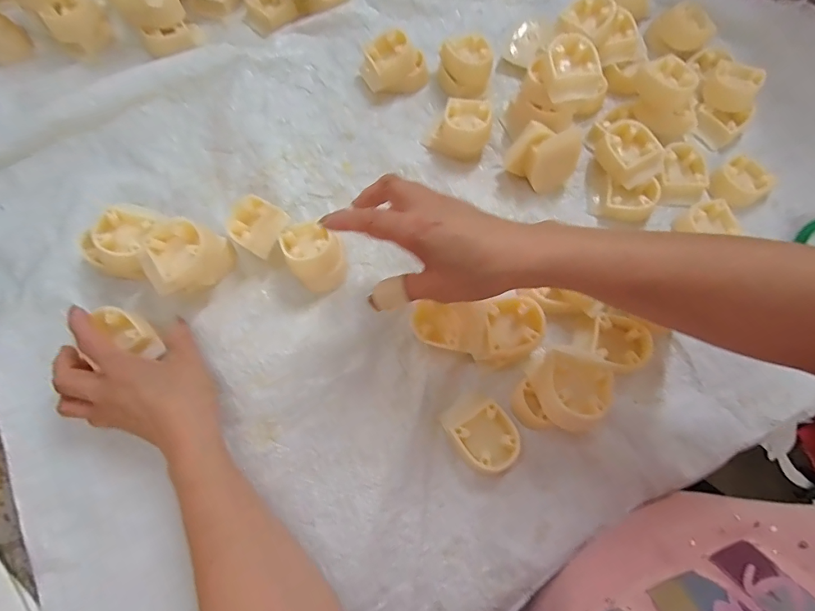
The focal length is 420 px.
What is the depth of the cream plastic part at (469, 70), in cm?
45.9
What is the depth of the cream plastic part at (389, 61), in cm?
45.8
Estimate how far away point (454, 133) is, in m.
0.409
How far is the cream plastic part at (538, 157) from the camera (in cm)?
40.5
